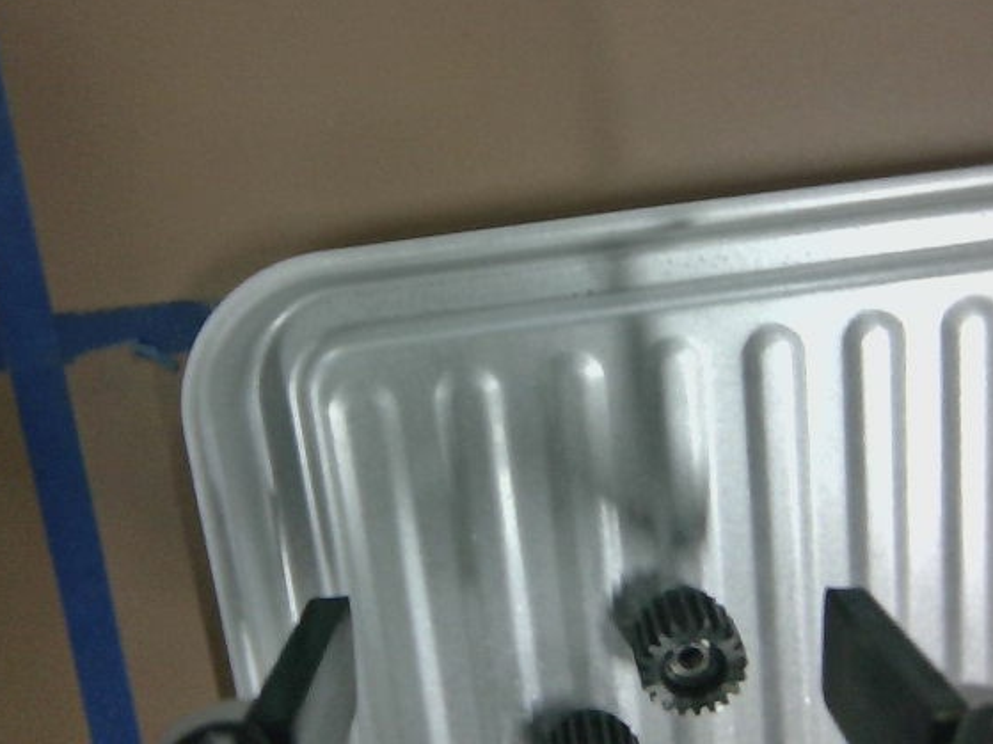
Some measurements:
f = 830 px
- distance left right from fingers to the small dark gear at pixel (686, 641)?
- right: 0.02 m
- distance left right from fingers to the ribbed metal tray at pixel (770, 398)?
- right: 0.04 m
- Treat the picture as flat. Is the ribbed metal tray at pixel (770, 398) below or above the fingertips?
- above
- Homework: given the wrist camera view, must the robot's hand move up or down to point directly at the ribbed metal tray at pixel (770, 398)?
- up
